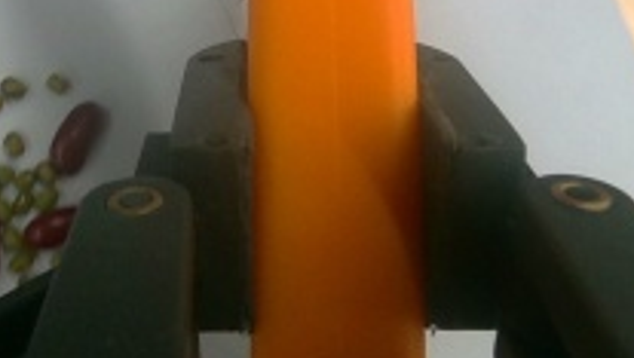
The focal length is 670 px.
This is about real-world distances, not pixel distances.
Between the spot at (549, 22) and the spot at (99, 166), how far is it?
16.7 cm
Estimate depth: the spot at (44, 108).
14.4 cm
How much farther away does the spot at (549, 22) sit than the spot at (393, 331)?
15.5 cm
